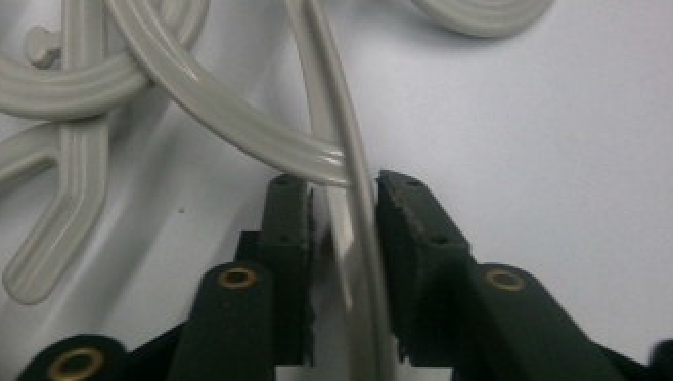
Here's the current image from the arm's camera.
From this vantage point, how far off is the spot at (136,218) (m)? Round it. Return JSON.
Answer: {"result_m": 0.11}
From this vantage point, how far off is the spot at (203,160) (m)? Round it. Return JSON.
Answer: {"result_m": 0.12}
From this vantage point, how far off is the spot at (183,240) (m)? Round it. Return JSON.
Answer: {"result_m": 0.11}
